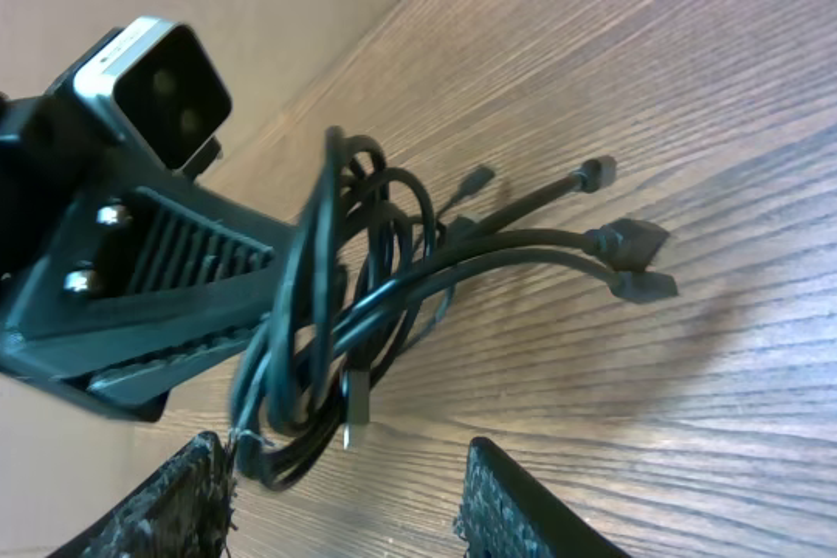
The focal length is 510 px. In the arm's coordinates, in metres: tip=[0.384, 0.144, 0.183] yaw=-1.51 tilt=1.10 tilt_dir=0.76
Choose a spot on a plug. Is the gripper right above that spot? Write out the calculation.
Plug: pixel (656, 287)
Spot straight below the gripper: (716, 452)
Error right in the image ≈ -0.010 m
Error up in the image ≈ 0.073 m
Image right, in the arm's axes = (cos(yaw), sin(yaw)) = (cos(-1.51), sin(-1.51)) = (0.061, -0.998)
Image up, in the arm's axes = (-sin(yaw), cos(yaw)) = (0.998, 0.061)
Move = error right * image right + error up * image up = -0.010 * (0.061, -0.998) + 0.073 * (0.998, 0.061) = (0.072, 0.014) m
Target = tip + move = (0.384, 0.144) + (0.072, 0.014) = (0.456, 0.158) m
Distance to move = sqrt(0.072^2 + 0.014^2) = 0.073 m
Lined up (within 0.02 m)? 0.073 >= 0.02, so no
